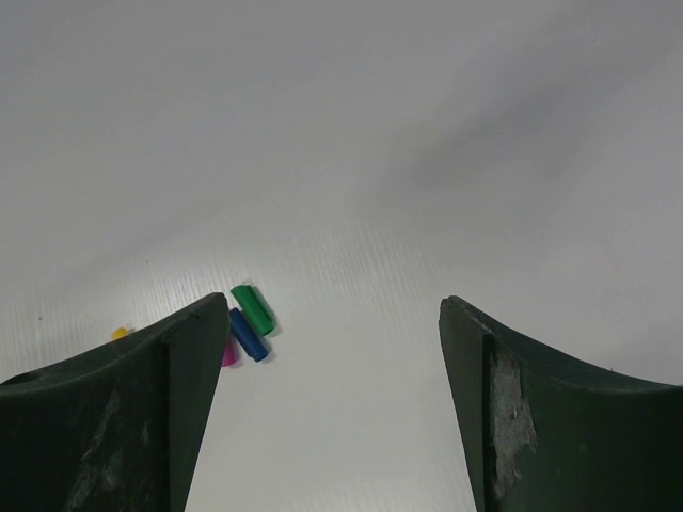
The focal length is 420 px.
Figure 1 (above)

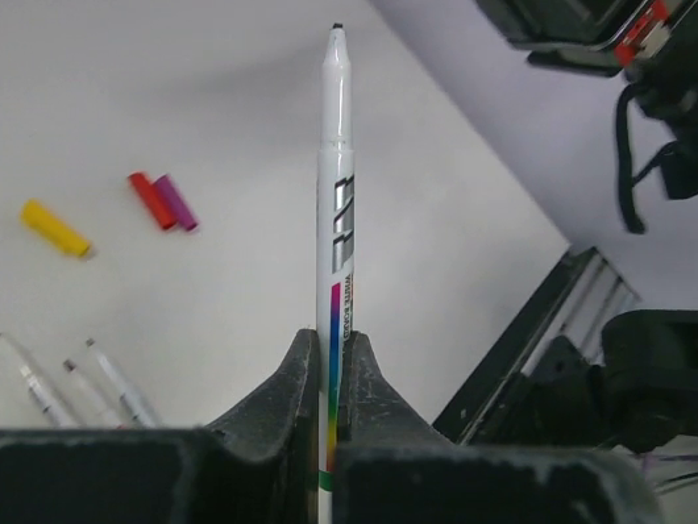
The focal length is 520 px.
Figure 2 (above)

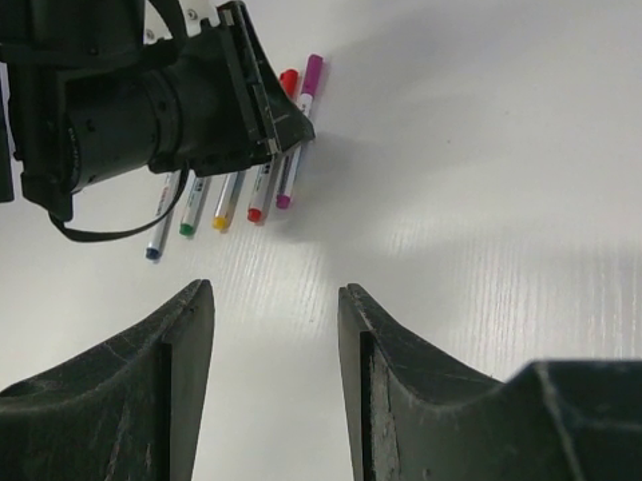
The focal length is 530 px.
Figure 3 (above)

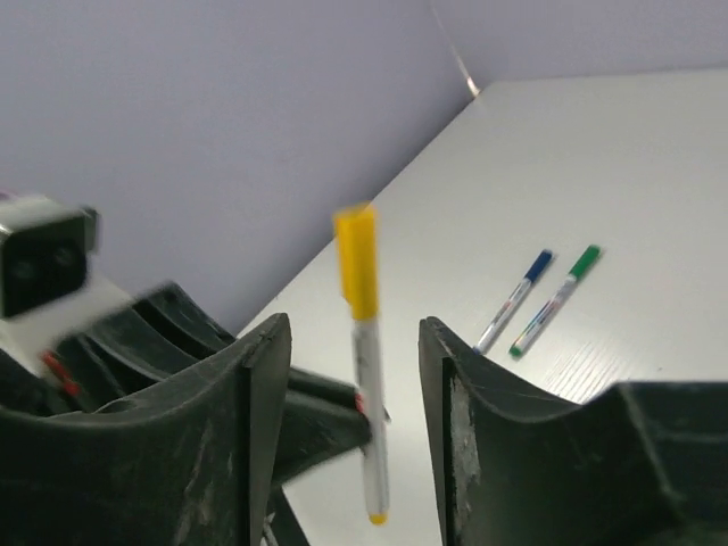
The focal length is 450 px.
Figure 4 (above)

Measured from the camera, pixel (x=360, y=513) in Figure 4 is 40 cm away.
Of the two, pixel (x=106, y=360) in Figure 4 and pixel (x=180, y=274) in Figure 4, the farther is pixel (x=180, y=274) in Figure 4.
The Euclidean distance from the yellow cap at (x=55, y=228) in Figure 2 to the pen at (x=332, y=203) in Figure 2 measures 23 cm.
